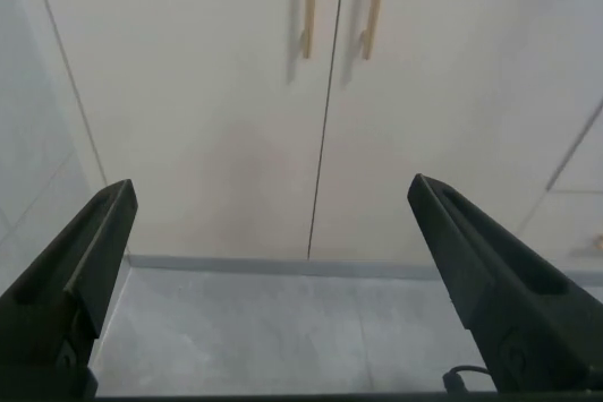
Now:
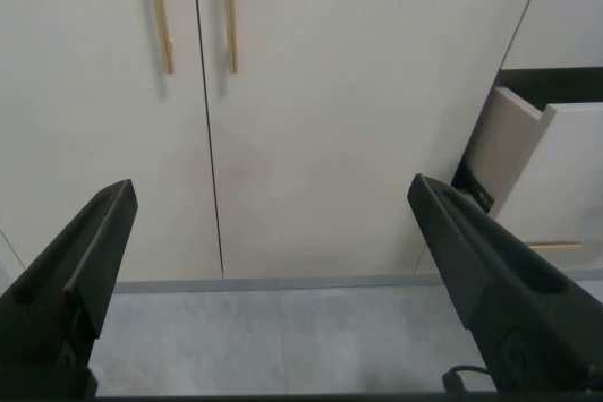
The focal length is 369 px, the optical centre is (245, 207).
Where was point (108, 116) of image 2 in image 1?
[238, 97]
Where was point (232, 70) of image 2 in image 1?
[365, 57]
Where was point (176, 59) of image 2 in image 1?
[312, 46]
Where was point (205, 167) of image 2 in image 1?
[316, 149]
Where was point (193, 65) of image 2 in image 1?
[327, 52]
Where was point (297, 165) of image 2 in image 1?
[402, 152]
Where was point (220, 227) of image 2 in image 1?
[317, 208]
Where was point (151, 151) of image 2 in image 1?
[270, 131]
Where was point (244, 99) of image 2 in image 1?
[366, 85]
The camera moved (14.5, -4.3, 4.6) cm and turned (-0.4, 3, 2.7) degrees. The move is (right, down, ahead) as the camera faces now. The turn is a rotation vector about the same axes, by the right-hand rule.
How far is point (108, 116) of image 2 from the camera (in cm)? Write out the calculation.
In image 1: (238, 97)
Lens distortion: small
With the camera's turn undone = (238, 97) rotated by (0.4, -3, -2.7) degrees = (213, 95)
Disparity in x = 213 - 108 = 105 px
Pixels from centre = 213 - 245 = -32 px
Depth = (focal length * move right - pixels from centre * move ahead) / disparity = (369 * 14.5 - (-32) * 4.6) / 105 = (5350.5 - (-147.2)) / 105 = 5497.7 / 105 = 52.4 cm
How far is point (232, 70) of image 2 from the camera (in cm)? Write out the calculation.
In image 1: (365, 57)
Lens distortion: small
With the camera's turn undone = (365, 57) rotated by (0.4, -3, -2.7) degrees = (337, 51)
Disparity in x = 337 - 232 = 105 px
Pixels from centre = 337 - 245 = 92 px
Depth = (focal length * move right - pixels from centre * move ahead) / disparity = (369 * 14.5 - 92 * 4.6) / 105 = (5350.5 - 423.2) / 105 = 4927.3 / 105 = 46.9 cm
